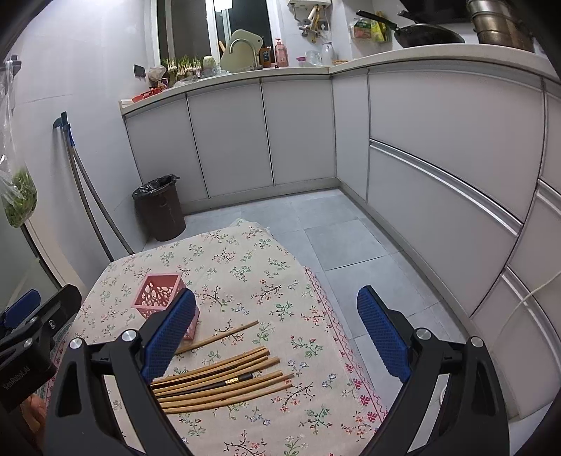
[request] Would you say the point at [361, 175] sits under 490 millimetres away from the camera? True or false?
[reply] False
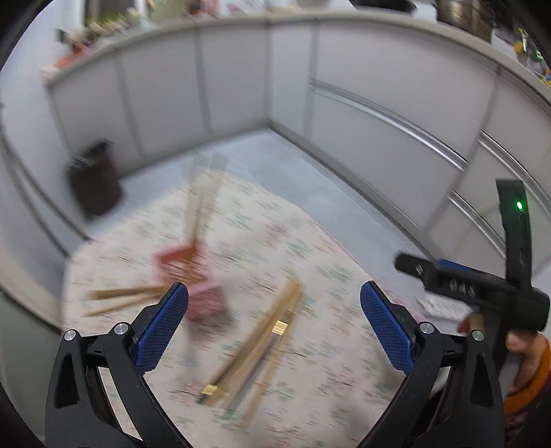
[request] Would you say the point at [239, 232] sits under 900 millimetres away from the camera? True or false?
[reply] True
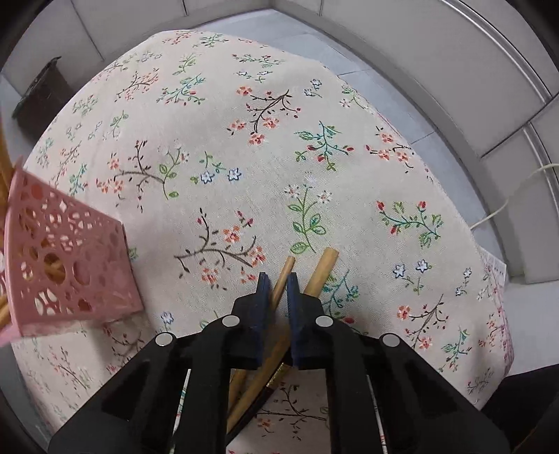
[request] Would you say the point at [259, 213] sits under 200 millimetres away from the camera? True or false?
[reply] True
